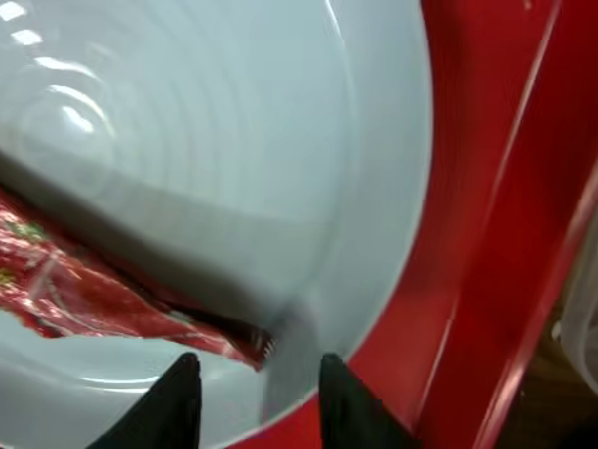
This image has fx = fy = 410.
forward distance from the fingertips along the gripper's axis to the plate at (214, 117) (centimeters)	3
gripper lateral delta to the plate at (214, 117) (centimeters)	left by 1
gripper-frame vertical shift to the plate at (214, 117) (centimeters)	up by 5
